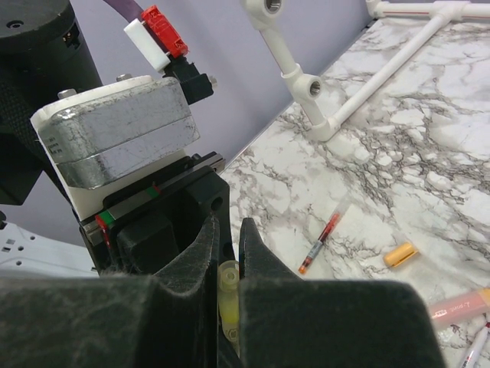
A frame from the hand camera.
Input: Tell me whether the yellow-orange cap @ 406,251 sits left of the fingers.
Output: Nope
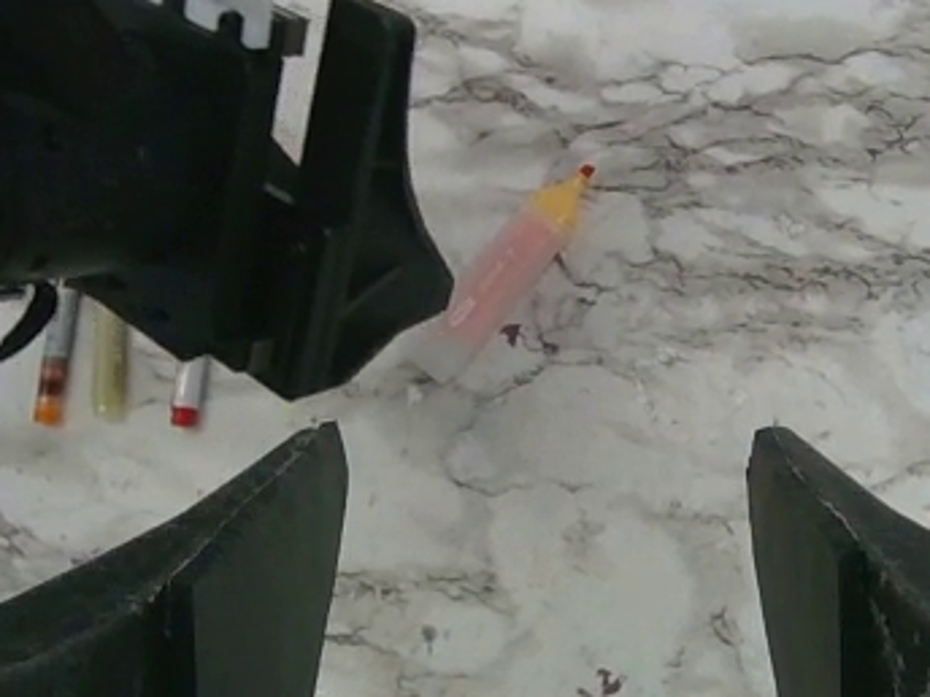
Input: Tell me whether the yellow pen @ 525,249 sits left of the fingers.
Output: Yep
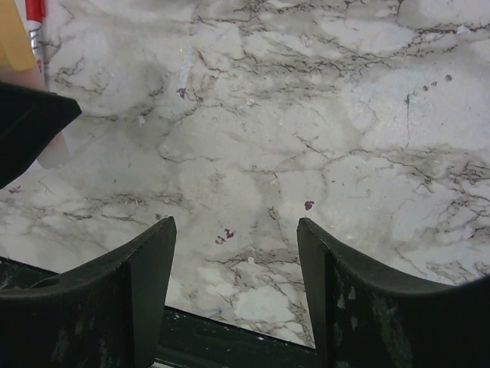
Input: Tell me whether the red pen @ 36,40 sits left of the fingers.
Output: Yep
